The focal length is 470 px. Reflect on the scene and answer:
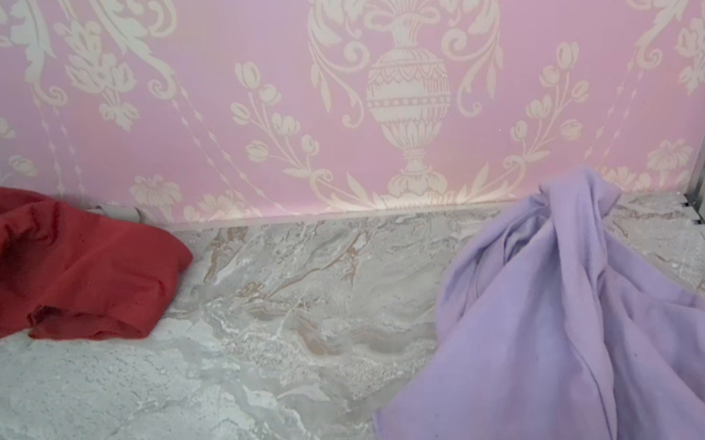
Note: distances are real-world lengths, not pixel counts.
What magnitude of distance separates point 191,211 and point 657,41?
50.6 centimetres

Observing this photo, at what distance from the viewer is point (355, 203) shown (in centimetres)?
53.2

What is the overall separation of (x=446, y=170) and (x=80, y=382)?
0.358 meters

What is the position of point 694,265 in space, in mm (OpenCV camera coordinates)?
(306, 38, 366)

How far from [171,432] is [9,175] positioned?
35.1 cm

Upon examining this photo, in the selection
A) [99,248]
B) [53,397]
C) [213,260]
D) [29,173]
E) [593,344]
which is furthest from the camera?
[29,173]

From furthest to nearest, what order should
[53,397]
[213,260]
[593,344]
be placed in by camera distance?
[213,260] → [53,397] → [593,344]

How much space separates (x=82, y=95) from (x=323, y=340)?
0.315 metres

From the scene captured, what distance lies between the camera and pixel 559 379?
246 mm

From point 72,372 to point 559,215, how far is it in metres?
0.383

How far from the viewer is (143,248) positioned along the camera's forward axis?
1.490 ft

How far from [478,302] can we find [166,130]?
36.5 cm

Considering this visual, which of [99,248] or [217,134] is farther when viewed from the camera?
[217,134]

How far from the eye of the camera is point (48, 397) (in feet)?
1.303

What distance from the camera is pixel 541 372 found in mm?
253

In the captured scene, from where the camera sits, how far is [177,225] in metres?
0.567

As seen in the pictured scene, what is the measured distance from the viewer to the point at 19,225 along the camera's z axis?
0.488 meters

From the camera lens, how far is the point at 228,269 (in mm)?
474

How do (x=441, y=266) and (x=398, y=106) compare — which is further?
(x=398, y=106)

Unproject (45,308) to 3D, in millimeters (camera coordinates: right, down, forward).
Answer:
(-245, 70, 447)

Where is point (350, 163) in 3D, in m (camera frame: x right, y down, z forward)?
(0.003, -0.055, 0.505)

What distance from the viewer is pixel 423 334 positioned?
1.220 ft
